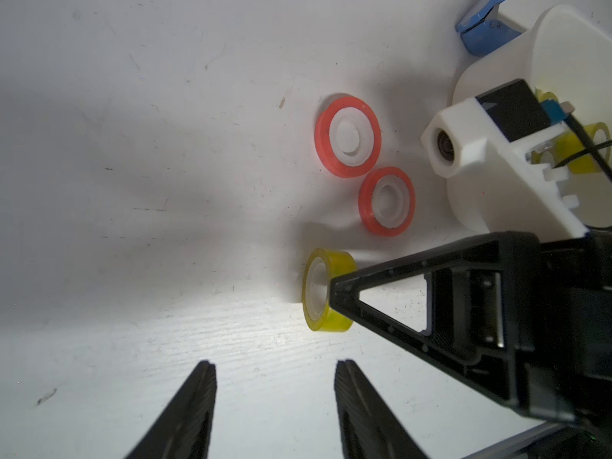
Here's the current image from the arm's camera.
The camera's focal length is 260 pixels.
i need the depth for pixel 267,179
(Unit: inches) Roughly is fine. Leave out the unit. 7
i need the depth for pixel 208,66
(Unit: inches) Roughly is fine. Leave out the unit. 6
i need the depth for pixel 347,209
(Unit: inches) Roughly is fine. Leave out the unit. 8
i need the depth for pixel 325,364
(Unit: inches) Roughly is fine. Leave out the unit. 8
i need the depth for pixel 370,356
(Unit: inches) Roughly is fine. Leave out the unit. 8
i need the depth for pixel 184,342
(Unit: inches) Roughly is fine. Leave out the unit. 6
